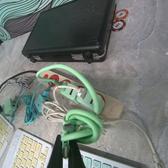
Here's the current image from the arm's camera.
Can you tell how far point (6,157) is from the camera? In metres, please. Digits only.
0.251
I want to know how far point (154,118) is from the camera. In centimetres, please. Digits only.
21.3
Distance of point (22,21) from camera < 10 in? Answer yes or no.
no
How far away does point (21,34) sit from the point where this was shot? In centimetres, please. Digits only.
56.5
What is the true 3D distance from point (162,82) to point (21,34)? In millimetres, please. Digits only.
705
